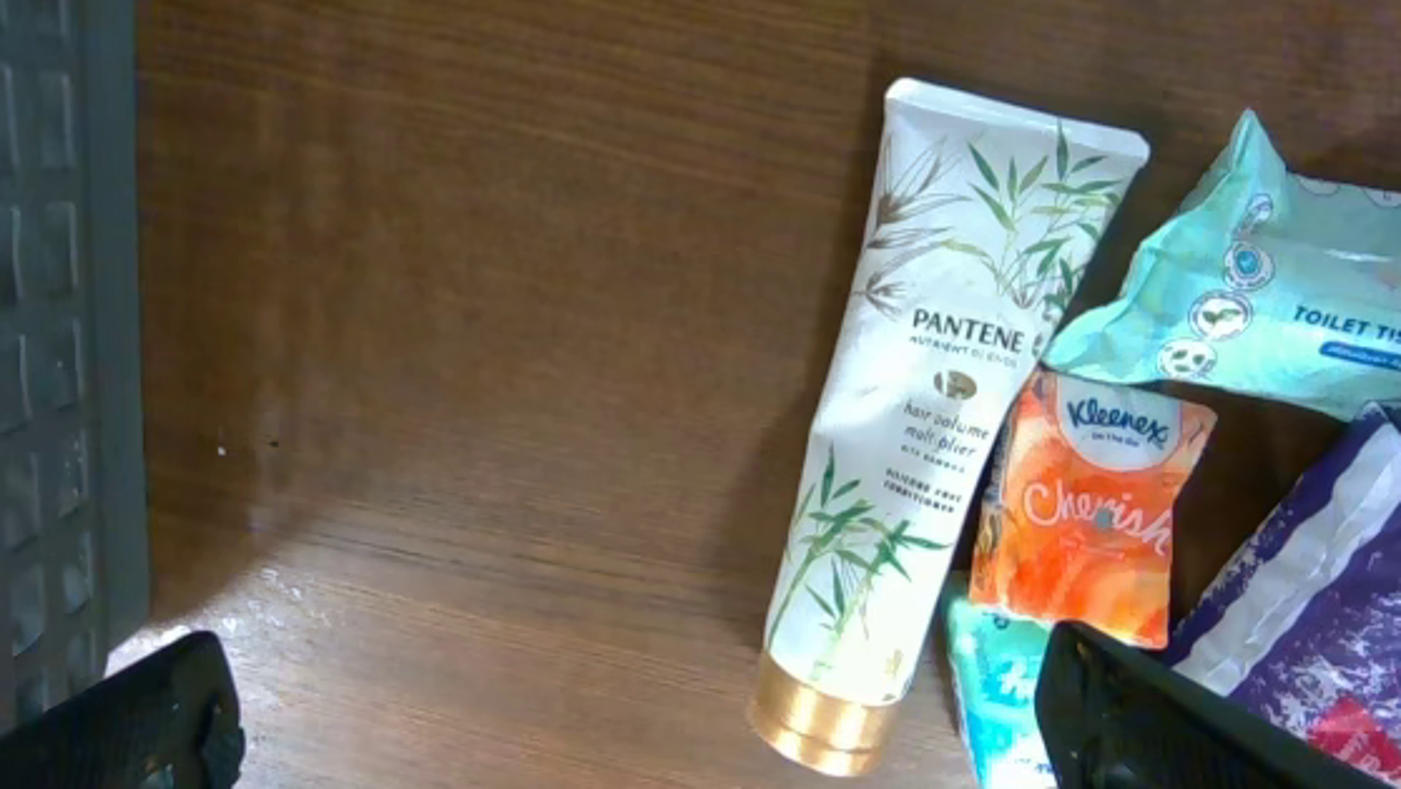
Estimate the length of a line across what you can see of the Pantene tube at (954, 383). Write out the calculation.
Real span ~ 21.1 cm
Edges: (861, 773), (1021, 108)
Apparent span = sqrt((1021 - 861)**2 + (773 - 108)**2) = 684 px
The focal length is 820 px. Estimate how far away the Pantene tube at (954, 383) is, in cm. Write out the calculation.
Distance = focal length * real span / apparent span = 820 * 21.1 / 684 = 25.3 cm
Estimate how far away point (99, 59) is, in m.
0.257
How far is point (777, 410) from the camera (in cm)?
28.1
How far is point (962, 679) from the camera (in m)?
0.273
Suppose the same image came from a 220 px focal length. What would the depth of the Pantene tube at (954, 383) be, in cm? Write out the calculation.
Distance = focal length * real span / apparent span = 220 * 21.1 / 684 = 6.8 cm
